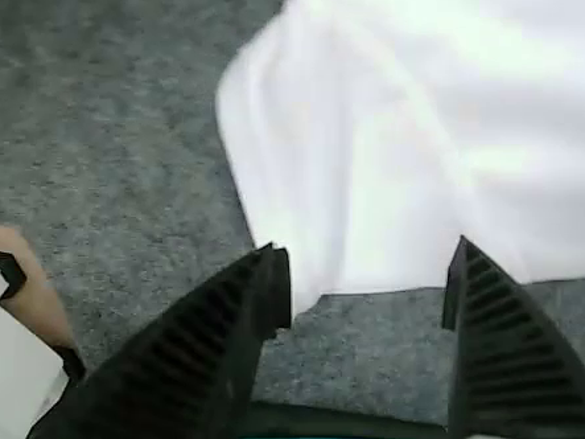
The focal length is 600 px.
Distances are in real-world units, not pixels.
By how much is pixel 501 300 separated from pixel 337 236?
14.1 centimetres

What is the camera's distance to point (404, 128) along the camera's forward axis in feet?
0.726

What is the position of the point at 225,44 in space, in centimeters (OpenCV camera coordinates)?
(-2.4, -6.1, 20.9)

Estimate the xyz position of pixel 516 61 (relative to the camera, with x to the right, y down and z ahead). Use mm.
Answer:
(79, -56, 209)

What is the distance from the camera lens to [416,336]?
0.879 ft

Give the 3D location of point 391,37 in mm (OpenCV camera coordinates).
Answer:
(34, -63, 206)

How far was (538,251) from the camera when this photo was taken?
24.5 centimetres

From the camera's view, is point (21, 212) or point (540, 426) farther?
point (21, 212)

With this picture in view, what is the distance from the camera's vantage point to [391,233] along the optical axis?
24.3 centimetres

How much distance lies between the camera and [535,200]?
0.768 feet

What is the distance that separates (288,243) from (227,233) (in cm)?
2.5

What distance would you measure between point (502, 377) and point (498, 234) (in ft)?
0.533

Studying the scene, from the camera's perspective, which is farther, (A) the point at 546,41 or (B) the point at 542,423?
(A) the point at 546,41

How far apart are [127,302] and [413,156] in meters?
0.136

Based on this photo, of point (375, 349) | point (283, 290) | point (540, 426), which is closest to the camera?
point (540, 426)

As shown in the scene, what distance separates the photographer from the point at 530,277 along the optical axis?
0.251 metres

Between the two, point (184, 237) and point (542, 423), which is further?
point (184, 237)

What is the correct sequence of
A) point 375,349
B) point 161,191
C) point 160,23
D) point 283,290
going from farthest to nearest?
point 375,349 → point 161,191 → point 160,23 → point 283,290

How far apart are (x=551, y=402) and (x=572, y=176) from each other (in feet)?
0.550

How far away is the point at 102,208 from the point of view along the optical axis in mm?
241

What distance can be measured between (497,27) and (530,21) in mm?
11

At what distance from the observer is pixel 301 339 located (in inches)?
10.63

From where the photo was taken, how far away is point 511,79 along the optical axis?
8.35 inches
